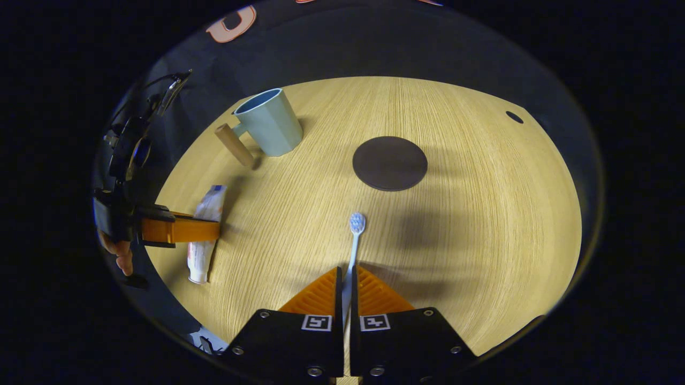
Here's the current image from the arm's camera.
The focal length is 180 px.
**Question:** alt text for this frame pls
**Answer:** Fisheye wrist view of a gripper holding a toothbrush over a wooden table with a mug, a tube and a dark round mat.

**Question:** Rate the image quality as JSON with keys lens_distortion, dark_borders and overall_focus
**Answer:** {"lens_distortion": "strong fisheye", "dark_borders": true, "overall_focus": "acceptable"}

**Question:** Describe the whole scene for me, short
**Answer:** A light wood-grain table fills most of a round fisheye view, with dark surroundings beyond it. A blue-grey mug stands at the upper left, a dark disc lies near the middle, and a second orange-tipped gripper reaches a whitish tube on the left. In the foreground, two black and orange jaws with square markers hold a pale toothbrush.

**Question:** Find the depth of the pale toothbrush near [354, 240]. Report lengths in cm. Tell me briefly.
**Answer:** Looks like 16.0 centimeters.

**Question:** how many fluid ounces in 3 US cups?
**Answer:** 3 US cups is 24 US fluid ounces.

**Question:** Does point [426, 104] or point [479, 264] sit farther from the camera? Tell me briefly.
**Answer:** Point [426, 104] is more distant.

